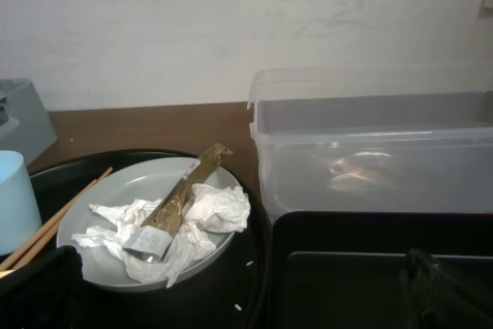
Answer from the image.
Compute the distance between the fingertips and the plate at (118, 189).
33.4 cm.
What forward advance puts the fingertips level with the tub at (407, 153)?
18.5 cm.
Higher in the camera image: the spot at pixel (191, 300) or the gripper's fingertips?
The gripper's fingertips.
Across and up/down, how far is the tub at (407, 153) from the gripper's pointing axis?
Right by 14.3 cm / down by 5.6 cm.
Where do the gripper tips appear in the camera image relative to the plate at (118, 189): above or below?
Below.
